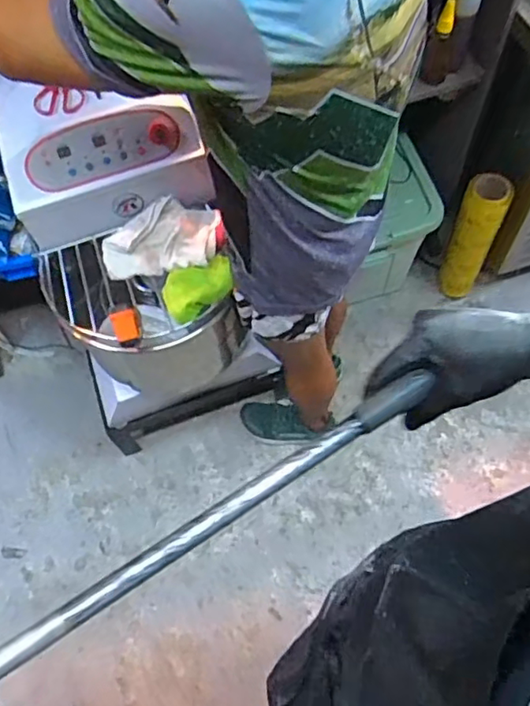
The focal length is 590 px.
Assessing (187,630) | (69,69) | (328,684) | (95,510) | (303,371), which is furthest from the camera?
(95,510)

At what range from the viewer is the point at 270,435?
5.430ft

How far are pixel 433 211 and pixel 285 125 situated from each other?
1.010m

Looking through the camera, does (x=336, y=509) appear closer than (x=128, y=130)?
No

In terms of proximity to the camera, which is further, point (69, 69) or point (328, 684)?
point (69, 69)

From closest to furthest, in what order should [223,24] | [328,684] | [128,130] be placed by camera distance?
1. [328,684]
2. [223,24]
3. [128,130]

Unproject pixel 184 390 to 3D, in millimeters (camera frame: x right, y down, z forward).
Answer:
(-202, 94, 1484)

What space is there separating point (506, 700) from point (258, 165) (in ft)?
2.116

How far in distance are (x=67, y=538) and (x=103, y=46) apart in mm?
1336

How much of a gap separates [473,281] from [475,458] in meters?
0.533

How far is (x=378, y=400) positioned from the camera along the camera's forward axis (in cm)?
49.3

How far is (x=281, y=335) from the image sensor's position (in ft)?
3.706

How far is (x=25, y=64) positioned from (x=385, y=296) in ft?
4.548

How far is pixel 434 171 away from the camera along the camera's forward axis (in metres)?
1.680

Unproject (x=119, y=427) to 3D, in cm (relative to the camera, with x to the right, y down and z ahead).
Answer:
(-37.8, 19.2, 154.4)

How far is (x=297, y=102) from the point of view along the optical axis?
63.3 centimetres

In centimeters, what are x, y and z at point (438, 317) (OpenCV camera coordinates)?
(14.3, -2.9, 48.8)

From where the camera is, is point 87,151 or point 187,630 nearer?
point 87,151

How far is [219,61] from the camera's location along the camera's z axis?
0.583m

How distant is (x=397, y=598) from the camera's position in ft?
1.361

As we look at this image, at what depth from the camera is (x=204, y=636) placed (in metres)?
1.468

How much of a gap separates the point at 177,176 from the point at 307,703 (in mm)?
881

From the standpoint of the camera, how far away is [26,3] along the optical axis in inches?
25.68
